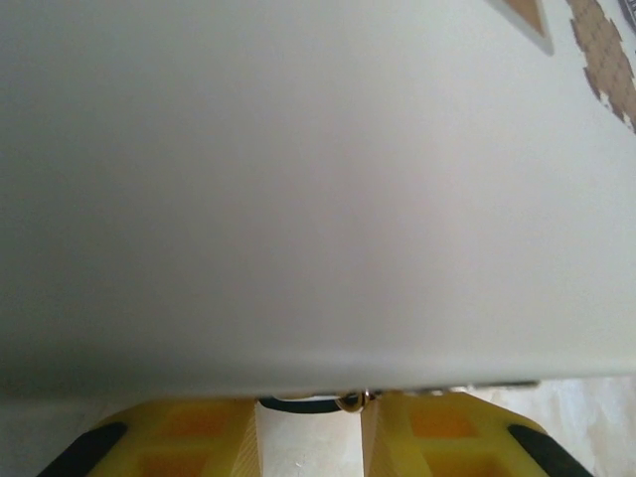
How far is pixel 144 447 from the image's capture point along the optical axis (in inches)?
2.31

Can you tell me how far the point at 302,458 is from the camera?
0.109 metres

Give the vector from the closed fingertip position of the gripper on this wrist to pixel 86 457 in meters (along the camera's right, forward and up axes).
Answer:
(-0.033, -0.038, 0.003)

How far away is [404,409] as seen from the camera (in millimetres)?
70

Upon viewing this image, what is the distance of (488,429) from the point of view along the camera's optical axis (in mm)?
63

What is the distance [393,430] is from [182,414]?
3.8 centimetres

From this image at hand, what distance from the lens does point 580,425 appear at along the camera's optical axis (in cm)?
20.5

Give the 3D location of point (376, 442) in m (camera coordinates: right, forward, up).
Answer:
(0.012, 0.072, -0.037)

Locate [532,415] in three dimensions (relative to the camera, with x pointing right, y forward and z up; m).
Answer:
(0.103, 0.181, -0.082)

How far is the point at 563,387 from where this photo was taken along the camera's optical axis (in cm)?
20.7

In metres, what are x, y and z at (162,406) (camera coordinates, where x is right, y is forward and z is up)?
(-0.027, 0.070, -0.030)

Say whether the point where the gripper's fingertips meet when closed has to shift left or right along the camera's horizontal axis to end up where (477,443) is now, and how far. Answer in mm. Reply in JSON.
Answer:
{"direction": "right", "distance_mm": 25}

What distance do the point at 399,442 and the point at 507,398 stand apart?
0.141 metres

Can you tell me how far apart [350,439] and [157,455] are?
0.250 feet

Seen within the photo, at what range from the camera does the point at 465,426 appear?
6.7cm

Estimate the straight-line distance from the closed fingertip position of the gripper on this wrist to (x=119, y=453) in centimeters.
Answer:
4.7

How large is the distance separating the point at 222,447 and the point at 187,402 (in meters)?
0.018

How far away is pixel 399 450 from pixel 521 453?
0.057ft

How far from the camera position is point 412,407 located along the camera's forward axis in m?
0.071

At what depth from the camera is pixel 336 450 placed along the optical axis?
116mm
